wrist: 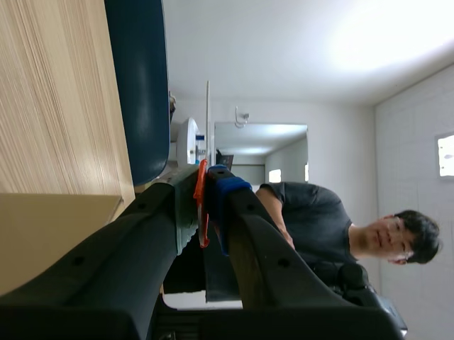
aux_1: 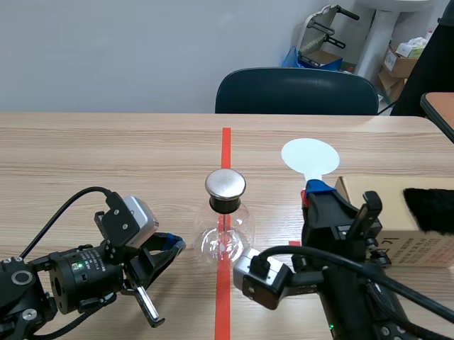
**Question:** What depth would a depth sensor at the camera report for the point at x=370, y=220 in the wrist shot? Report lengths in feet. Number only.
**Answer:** 9.6

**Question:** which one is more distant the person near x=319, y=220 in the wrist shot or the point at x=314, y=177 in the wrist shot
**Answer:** point at x=314, y=177 in the wrist shot

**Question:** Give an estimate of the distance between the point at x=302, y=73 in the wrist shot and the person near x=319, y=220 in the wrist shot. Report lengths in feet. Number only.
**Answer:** 5.2

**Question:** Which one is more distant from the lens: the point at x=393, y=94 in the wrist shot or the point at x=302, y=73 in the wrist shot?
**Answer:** point at x=393, y=94 in the wrist shot

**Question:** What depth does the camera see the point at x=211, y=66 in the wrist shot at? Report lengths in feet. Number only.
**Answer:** 7.4

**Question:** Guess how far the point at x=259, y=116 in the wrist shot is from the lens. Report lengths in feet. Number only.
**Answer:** 9.7

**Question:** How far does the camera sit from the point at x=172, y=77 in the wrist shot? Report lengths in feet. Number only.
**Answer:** 8.2

